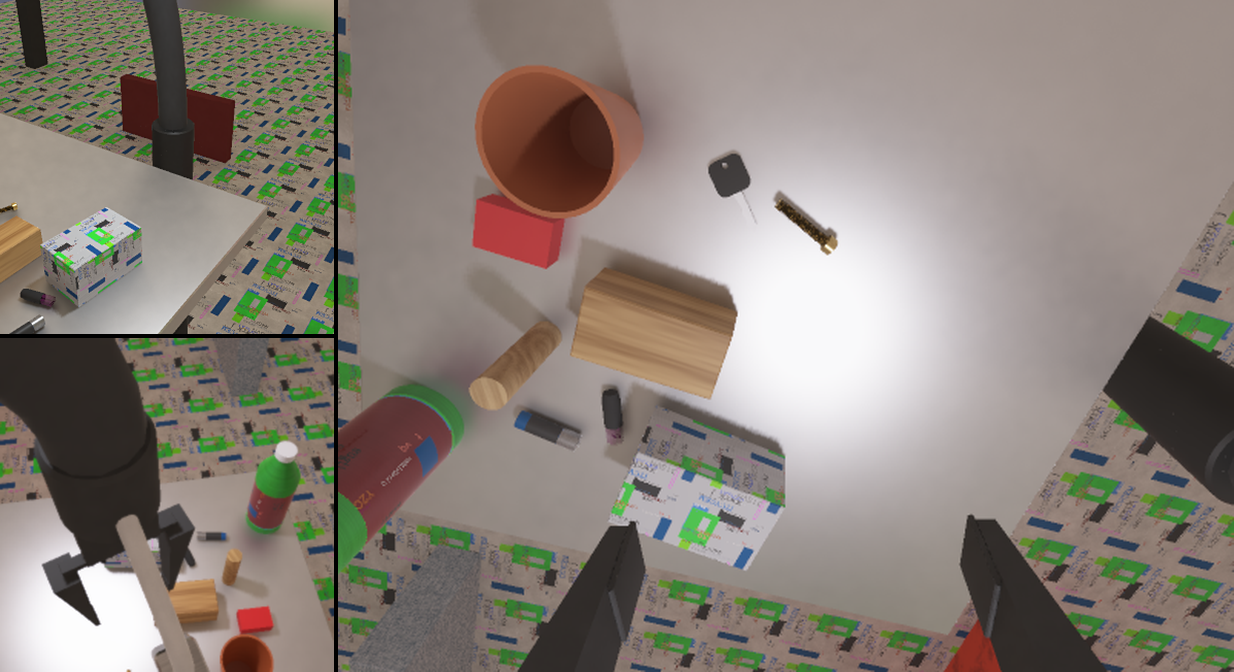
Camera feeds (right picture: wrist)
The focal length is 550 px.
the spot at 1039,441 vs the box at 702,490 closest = box at 702,490
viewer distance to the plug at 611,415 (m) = 0.421
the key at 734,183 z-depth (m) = 0.360
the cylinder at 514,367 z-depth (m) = 0.342
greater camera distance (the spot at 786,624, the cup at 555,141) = spot at 786,624
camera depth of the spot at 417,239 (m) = 0.378
